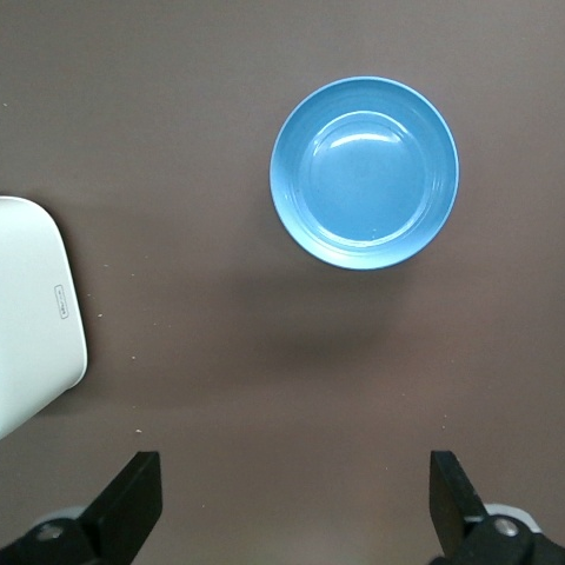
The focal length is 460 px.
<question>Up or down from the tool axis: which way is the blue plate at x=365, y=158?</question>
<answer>Up.</answer>
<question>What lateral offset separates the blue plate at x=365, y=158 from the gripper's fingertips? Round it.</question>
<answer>5 centimetres right.</answer>
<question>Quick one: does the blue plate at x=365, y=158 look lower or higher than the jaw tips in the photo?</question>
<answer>Higher.</answer>
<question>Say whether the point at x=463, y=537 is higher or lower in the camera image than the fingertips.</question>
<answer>Lower.</answer>
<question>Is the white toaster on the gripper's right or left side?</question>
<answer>Left.</answer>
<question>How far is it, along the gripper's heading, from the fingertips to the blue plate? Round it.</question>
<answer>35 centimetres.</answer>
